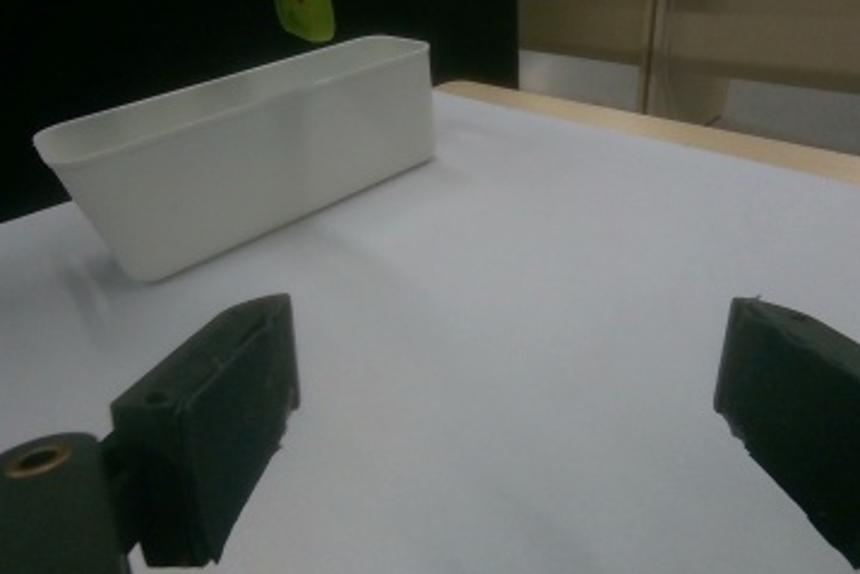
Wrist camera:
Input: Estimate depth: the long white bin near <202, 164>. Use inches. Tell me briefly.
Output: The estimated depth of the long white bin near <202, 164> from the camera is 13.2 in.
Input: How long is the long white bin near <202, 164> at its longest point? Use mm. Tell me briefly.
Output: Physically, the long white bin near <202, 164> is about 255 mm in length.
